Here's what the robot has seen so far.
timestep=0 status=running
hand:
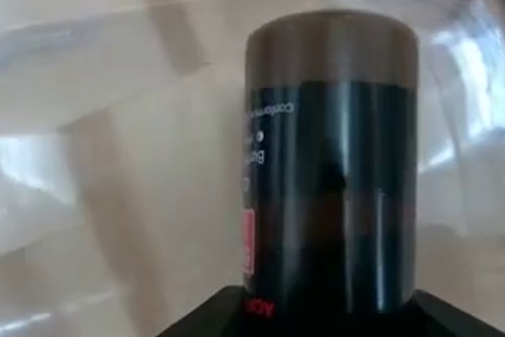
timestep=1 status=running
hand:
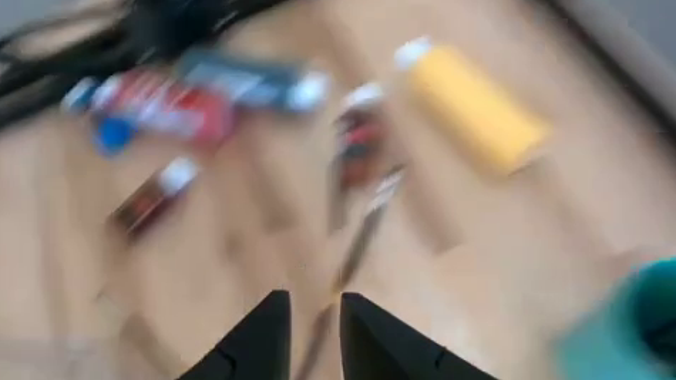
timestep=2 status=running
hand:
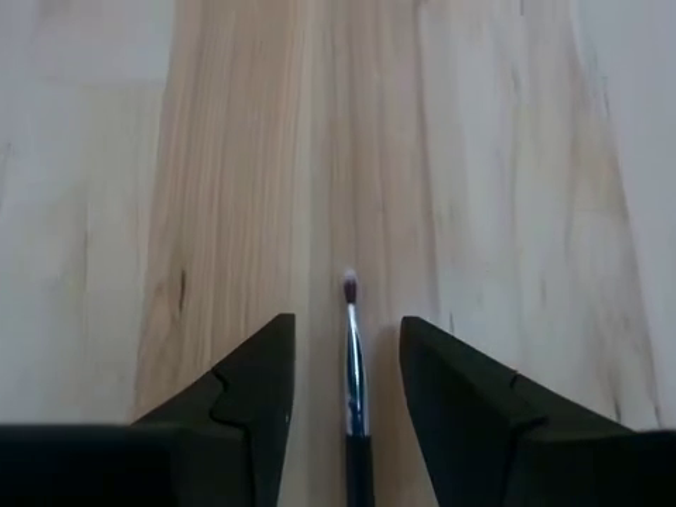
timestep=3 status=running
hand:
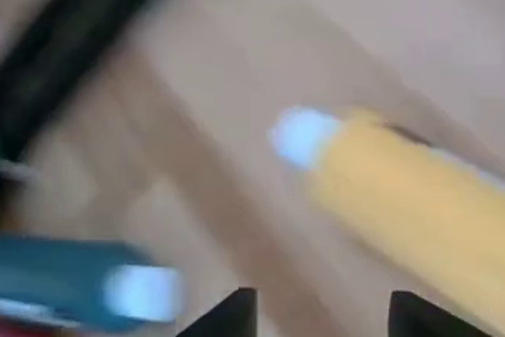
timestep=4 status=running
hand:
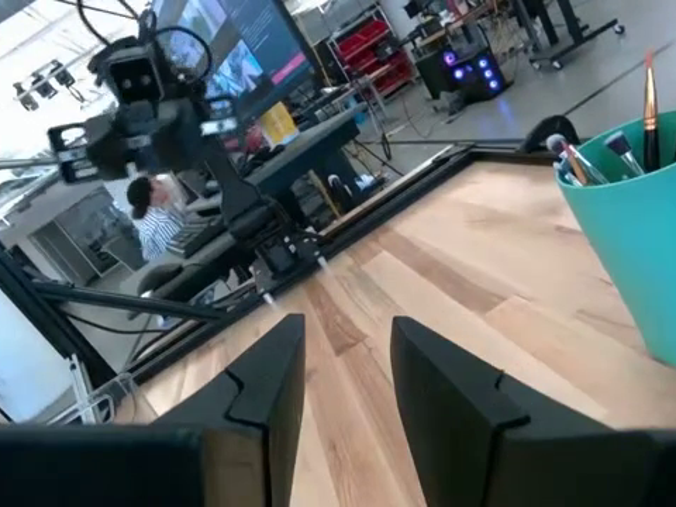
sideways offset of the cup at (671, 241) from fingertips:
6.7 inches to the right
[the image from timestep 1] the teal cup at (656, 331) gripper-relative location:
9.1 inches to the right; 4.1 inches down; 6.0 inches forward
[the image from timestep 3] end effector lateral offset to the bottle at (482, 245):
2.4 inches to the right
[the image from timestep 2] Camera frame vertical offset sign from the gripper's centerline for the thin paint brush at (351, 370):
down
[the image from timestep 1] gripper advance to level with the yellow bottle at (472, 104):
13.0 inches
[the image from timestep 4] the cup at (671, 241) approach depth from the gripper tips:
4.6 inches
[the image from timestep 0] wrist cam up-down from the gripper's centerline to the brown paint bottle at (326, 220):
1.0 inches up
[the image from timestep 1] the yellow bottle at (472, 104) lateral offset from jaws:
6.6 inches to the right
